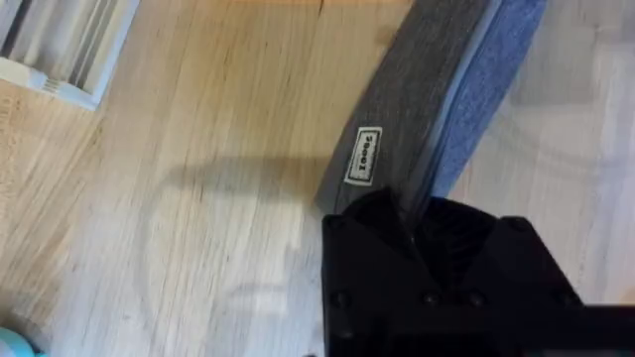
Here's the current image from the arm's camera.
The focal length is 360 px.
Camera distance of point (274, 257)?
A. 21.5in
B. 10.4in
B
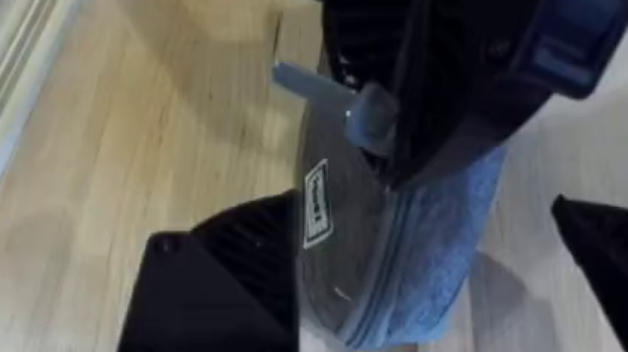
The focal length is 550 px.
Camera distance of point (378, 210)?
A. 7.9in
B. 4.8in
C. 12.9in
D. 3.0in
A
